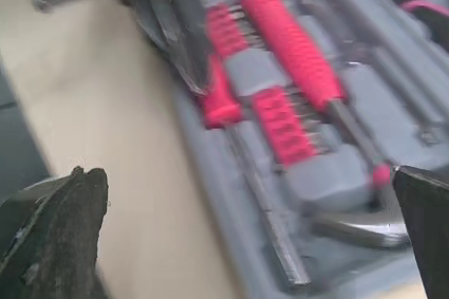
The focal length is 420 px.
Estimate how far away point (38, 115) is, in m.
0.25
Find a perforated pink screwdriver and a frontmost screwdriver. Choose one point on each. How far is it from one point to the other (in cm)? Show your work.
Perforated pink screwdriver: pixel (301, 57), depth ≈ 21.6 cm
Frontmost screwdriver: pixel (222, 110), depth ≈ 20.8 cm
Offset across the image ≈ 5.0 cm
Depth offset = 21.6 - 20.8 = 0.8 cm
Straight-line distance = √(offset across the image² + depth offset²) = √(5.0² + 0.8²) = 5.1 cm
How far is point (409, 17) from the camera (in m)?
0.23
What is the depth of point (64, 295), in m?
0.07
